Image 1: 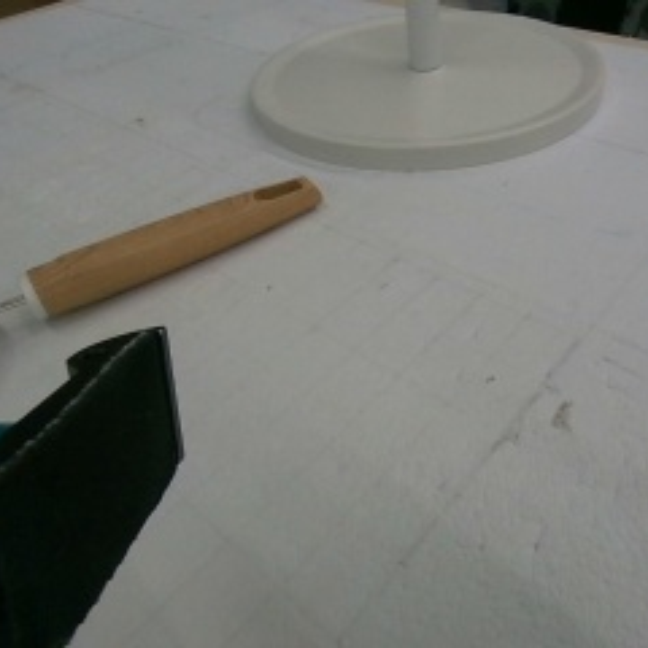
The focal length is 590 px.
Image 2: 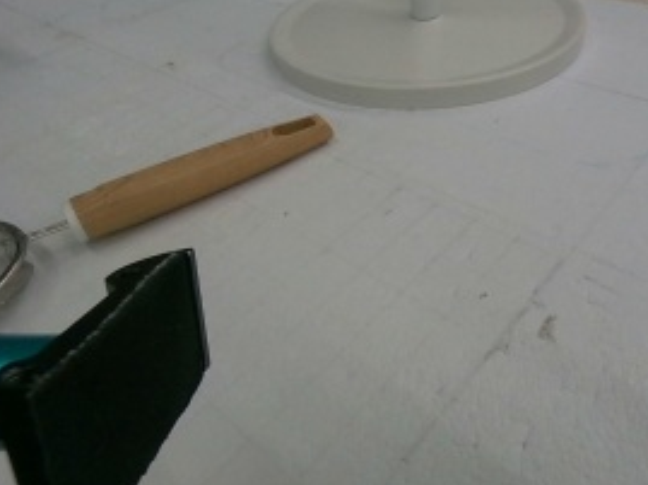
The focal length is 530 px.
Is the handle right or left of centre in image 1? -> Left
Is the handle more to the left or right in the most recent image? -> Left
